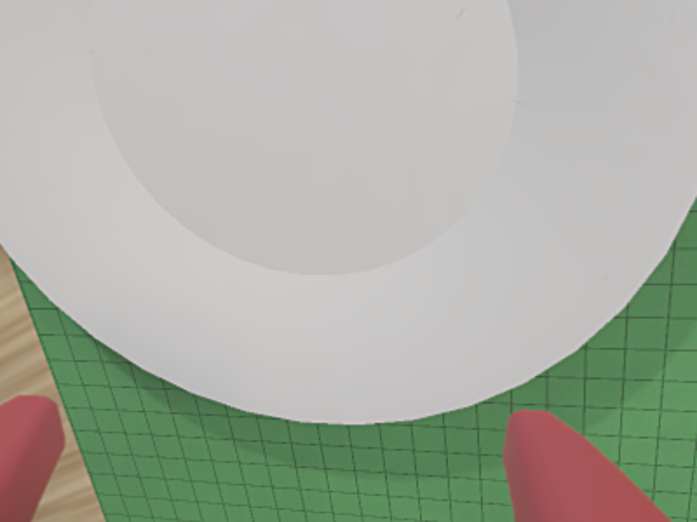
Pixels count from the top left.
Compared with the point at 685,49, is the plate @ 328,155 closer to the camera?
No.
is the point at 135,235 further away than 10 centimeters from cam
Yes.
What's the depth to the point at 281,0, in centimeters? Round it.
About 18 centimeters.
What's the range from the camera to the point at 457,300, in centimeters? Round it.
About 20 centimeters.
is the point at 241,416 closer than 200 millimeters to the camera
No.
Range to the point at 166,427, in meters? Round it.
About 0.26 meters.
